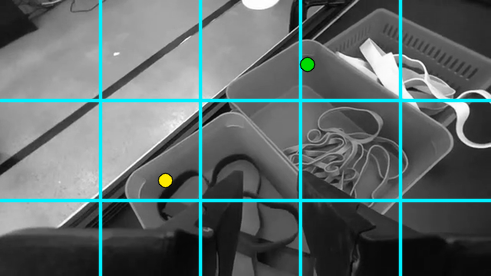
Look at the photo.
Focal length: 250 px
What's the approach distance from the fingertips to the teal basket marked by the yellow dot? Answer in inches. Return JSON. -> {"value_in": 4.9}
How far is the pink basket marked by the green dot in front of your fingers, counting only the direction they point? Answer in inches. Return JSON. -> {"value_in": 8.8}
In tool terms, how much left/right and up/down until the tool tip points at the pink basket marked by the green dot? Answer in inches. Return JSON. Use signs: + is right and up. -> {"right_in": 2.5, "up_in": 1.5}
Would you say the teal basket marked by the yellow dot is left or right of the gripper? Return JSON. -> {"value": "left"}
